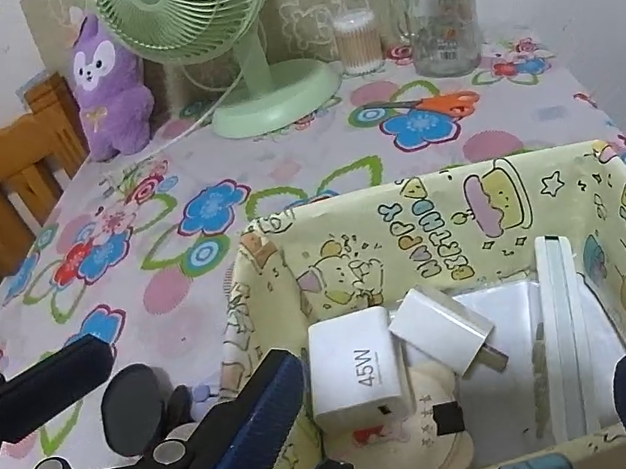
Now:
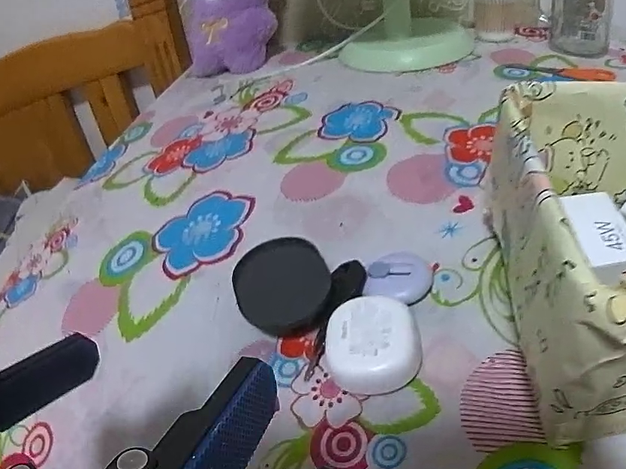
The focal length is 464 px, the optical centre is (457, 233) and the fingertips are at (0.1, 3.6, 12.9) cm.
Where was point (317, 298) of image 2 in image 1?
[150, 429]
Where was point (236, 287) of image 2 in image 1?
[103, 415]
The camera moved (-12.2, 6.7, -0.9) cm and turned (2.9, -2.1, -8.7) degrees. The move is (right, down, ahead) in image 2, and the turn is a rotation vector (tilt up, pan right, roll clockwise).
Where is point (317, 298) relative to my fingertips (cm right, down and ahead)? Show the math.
Same point in image 1: (150, 429)
Lens distortion: too large to triangulate
Depth ~ 22.9 cm
Right of the camera ~ -7.2 cm
Down from the camera ~ 3.3 cm
Offset = (right, down, depth) - fingertips = (-7.2, 3.3, 22.9) - (0.1, 3.6, 12.9) = (-7.3, -0.3, 10.0) cm
Between the fingers? no
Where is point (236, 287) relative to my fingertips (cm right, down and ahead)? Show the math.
Same point in image 1: (103, 415)
Lens distortion: too large to triangulate
Depth ~ 23.9 cm
Right of the camera ~ -12.5 cm
Down from the camera ~ 3.0 cm
Offset = (right, down, depth) - fingertips = (-12.5, 3.0, 23.9) - (0.1, 3.6, 12.9) = (-12.6, -0.6, 11.0) cm
Between the fingers? no
